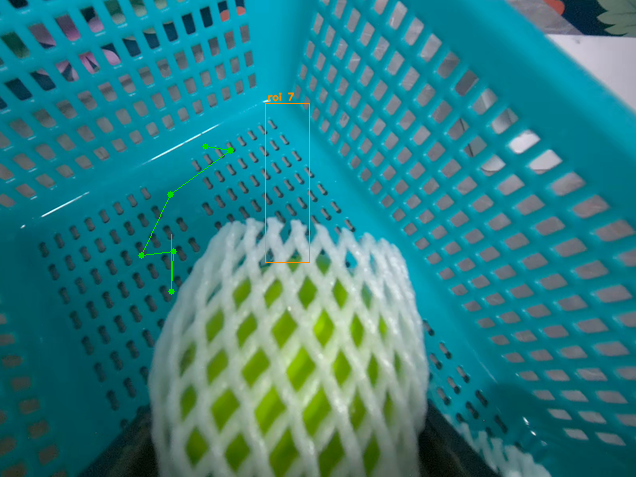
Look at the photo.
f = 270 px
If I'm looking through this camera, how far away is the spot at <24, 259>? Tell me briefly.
It's roughly 14 centimetres from the lens.
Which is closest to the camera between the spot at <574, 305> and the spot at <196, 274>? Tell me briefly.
Looks like the spot at <196, 274>.
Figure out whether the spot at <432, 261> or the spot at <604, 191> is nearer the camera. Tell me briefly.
The spot at <604, 191> is nearer.
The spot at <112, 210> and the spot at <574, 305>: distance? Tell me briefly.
About 27 centimetres.
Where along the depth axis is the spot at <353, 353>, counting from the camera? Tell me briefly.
Roughly 6 centimetres from the viewpoint.
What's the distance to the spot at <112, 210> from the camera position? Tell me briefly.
The camera is 15 centimetres from the spot at <112, 210>.
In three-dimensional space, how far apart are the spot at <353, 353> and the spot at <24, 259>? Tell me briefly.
Straight line: 19 centimetres.
